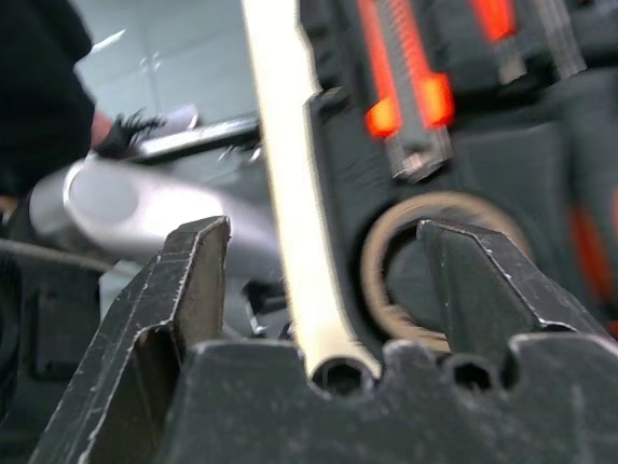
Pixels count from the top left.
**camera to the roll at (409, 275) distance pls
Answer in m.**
From the lens, the roll at (409, 275) is about 0.140 meters away.

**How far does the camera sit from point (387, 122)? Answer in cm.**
In camera coordinates, point (387, 122) has a depth of 15.8 centimeters.

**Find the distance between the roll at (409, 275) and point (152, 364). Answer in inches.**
The distance of the roll at (409, 275) from point (152, 364) is about 3.8 inches.

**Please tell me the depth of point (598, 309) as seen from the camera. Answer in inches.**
The estimated depth of point (598, 309) from the camera is 4.9 inches.

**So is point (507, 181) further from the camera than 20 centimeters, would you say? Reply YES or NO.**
NO

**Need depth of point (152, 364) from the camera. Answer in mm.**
The camera is separated from point (152, 364) by 63 millimeters.

